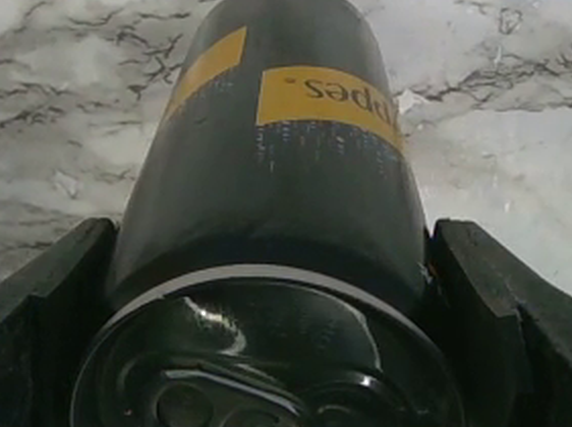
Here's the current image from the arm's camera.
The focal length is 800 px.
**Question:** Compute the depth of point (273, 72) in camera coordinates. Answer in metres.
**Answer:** 0.154 m

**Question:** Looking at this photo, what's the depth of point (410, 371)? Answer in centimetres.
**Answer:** 10.7 cm

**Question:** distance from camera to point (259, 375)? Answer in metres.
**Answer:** 0.107 m

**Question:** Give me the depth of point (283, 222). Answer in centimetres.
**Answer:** 11.1 cm

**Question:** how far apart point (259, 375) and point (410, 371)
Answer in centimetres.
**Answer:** 2.0 cm

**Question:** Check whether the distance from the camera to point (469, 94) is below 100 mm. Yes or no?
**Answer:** No

